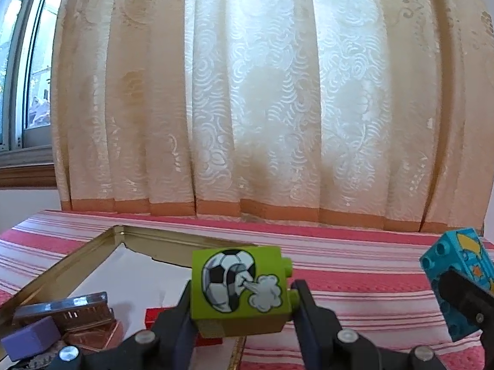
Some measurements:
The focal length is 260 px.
Prompt: Dragging the purple block located at [35, 338] to the left in the image: away from the centre or toward the centre?
Response: Away from the centre

Prompt: Which side of the green toy block located at [240, 294] needs a block so the purple block located at [35, 338] can't slide sideways into it, left or right, from the camera's view?
Response: Left

